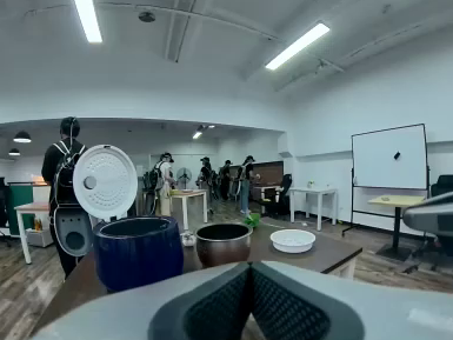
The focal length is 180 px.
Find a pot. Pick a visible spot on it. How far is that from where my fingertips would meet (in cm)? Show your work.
Where the fingertips would meet: pixel (259, 255), depth ≈ 11.0 cm
Pot: pixel (220, 242), depth ≈ 56.1 cm
Ahead = object depth − fingertip depth = 56.1 − 11.0 = 45.1 cm
Right of the fingertips ≈ -9.5 cm
Down from the fingertips ≈ 17.4 cm
Straight-line distance = √(ahead² + right² + down²) = √(45.1² + (-9.5)² + 17.4²) = 49.3 cm
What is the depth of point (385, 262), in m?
1.627
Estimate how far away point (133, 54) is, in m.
2.615
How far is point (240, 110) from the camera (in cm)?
368.4
